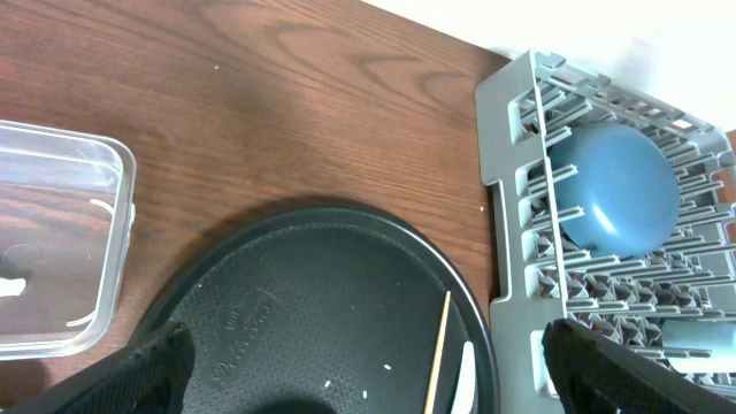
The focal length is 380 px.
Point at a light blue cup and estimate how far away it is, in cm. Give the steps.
Location: (622, 188)
Edge pixels: (606, 123), (626, 256)
Apparent size = sqrt((626 - 606)^2 + (256 - 123)^2) = 134 px
Actual size: about 17.5 cm
Depth = focal length * actual size / apparent size = 380 * 17.5 / 134 = 49.6 cm
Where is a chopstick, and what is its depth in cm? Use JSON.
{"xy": [445, 306], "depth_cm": 42.2}
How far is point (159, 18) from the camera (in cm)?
37.6
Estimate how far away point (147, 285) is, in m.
0.308
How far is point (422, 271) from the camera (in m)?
0.422
